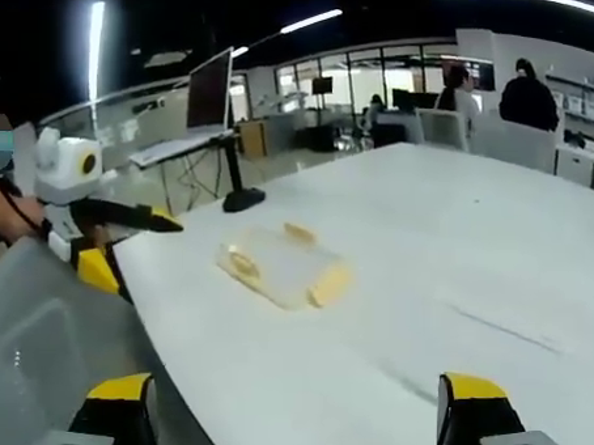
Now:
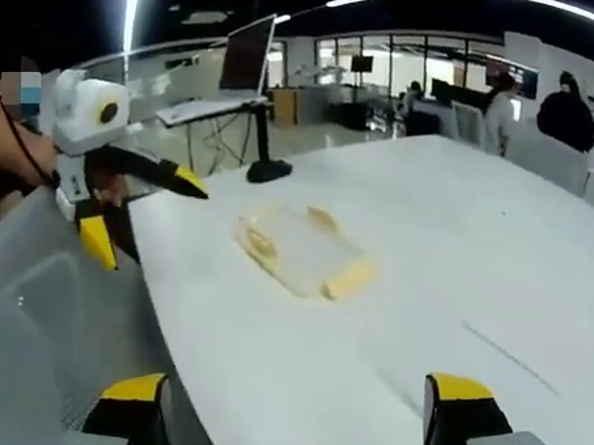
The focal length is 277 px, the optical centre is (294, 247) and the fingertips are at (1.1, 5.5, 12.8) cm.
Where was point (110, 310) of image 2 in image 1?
[106, 348]
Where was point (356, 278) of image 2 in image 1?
[334, 282]
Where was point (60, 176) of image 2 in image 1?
[51, 221]
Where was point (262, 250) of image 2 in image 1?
[245, 271]
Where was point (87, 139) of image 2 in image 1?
[72, 188]
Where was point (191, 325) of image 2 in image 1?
[187, 349]
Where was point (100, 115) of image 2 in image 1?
[82, 167]
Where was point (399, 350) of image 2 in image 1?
[390, 340]
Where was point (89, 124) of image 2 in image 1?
[73, 176]
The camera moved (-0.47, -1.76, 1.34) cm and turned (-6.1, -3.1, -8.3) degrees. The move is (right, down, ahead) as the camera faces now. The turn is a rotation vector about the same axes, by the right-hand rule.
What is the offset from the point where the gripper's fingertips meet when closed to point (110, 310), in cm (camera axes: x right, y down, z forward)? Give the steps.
In image 1: (106, 348)
Lens distortion: too large to triangulate
Depth ≈ 26.6 cm
Right of the camera ≈ -21.4 cm
Down from the camera ≈ 7.3 cm
From the fingertips = (right, down, depth) − fingertips = (-21.4, 7.3, 26.6) − (1.1, 5.5, 12.8) = (-22.5, 1.8, 13.8) cm
Between the fingers? no
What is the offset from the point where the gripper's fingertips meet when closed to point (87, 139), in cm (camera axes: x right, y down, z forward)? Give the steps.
In image 1: (72, 188)
Lens distortion: too large to triangulate
Depth ≈ 19.3 cm
Right of the camera ≈ -19.6 cm
Down from the camera ≈ -10.3 cm
From the fingertips = (right, down, depth) − fingertips = (-19.6, -10.3, 19.3) − (1.1, 5.5, 12.8) = (-20.7, -15.8, 6.5) cm
Between the fingers? no
